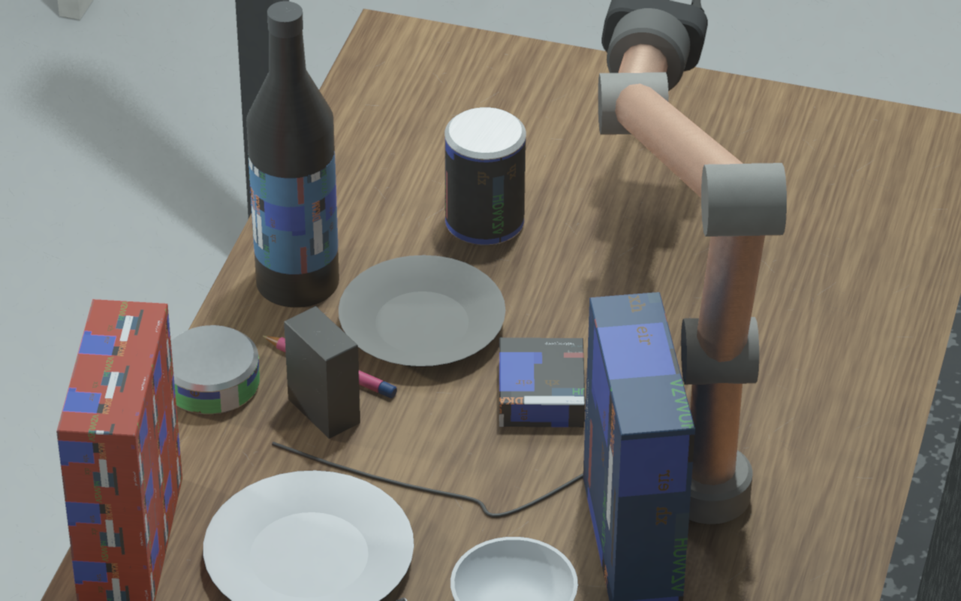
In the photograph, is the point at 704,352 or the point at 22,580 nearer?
the point at 704,352

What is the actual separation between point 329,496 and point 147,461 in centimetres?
20.9

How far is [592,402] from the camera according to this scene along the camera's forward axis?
98.07 inches

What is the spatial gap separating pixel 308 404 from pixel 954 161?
0.702 metres

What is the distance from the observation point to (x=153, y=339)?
2.428 meters

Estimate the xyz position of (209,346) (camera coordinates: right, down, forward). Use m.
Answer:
(-0.236, 0.040, 2.666)

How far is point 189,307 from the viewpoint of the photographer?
4128mm

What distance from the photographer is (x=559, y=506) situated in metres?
2.569

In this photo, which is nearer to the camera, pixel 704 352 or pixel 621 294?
pixel 704 352

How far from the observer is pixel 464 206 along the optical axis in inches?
110.02

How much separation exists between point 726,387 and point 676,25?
0.420 meters

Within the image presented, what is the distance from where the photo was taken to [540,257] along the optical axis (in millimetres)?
2812

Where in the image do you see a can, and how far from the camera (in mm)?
(214, 369), 2644 mm

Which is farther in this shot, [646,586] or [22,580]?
[22,580]

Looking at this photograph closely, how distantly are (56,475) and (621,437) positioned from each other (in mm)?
1678

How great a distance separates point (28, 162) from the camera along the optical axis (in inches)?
171.72

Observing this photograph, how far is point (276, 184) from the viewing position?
2665 mm

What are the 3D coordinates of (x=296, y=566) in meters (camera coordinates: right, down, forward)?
(-0.151, 0.219, 2.510)
